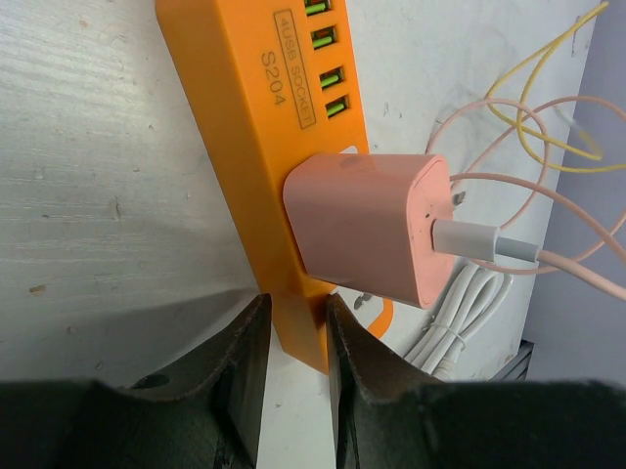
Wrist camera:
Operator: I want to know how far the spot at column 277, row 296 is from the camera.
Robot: ~15.3 centimeters.
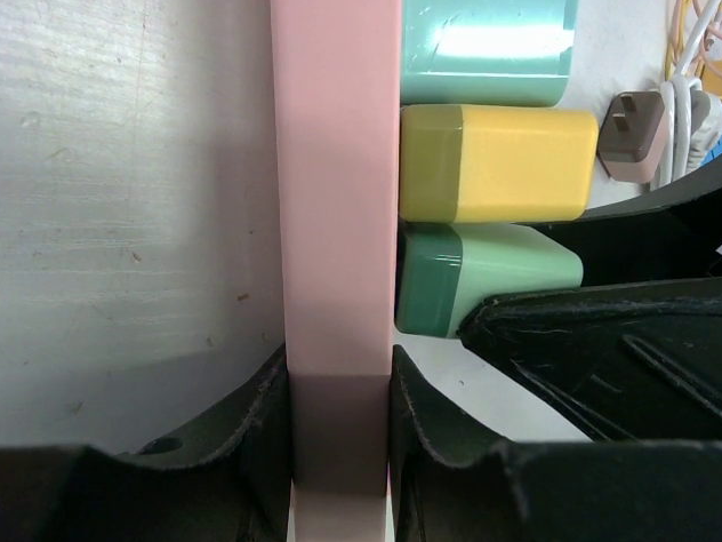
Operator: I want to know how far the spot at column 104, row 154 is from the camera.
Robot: ~10.3 centimeters.
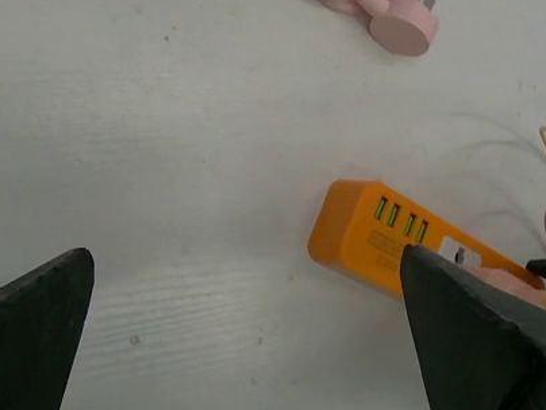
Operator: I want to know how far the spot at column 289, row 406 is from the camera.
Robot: ~28.9 centimeters.
